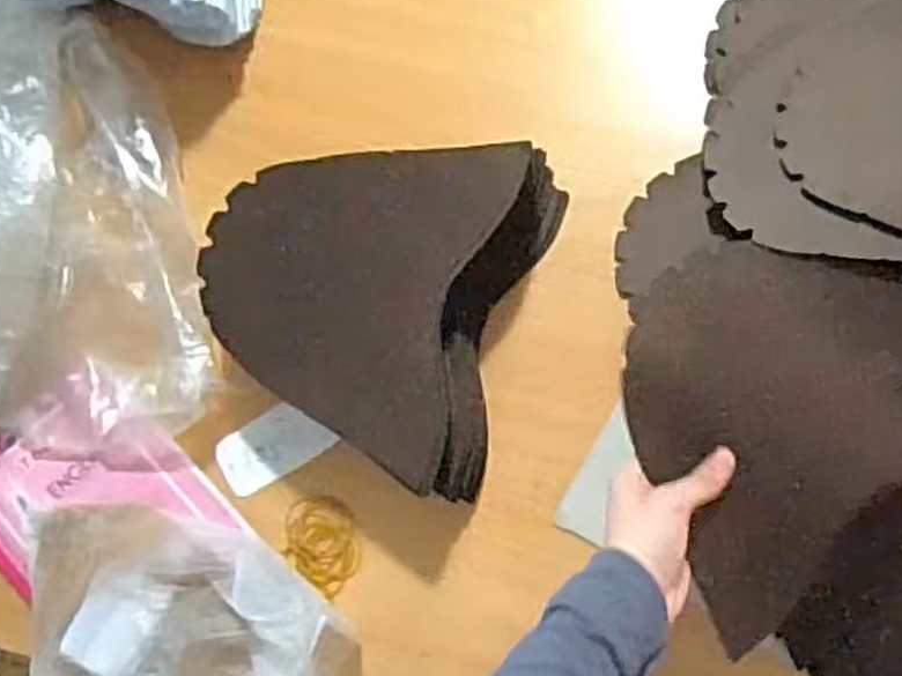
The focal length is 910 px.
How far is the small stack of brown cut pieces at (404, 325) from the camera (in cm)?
68.6
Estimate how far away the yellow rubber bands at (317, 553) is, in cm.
72.9
